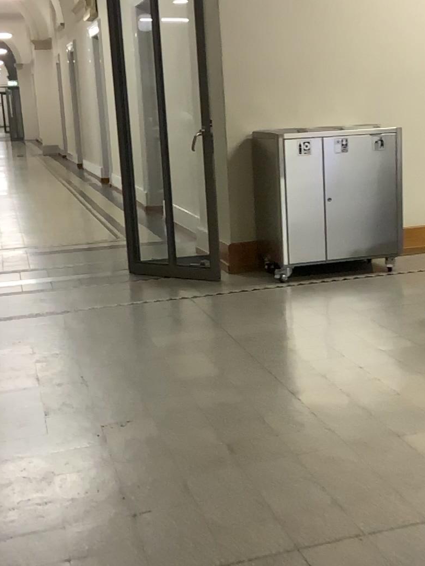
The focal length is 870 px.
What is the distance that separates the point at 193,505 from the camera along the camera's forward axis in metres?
2.71

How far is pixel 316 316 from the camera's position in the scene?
487cm

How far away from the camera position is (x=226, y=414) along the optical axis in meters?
3.45

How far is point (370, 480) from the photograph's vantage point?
2785 millimetres

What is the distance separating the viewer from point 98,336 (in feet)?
15.3

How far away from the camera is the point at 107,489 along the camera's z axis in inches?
113

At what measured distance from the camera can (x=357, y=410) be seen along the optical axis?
11.2 ft

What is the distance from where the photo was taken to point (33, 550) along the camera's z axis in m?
2.52
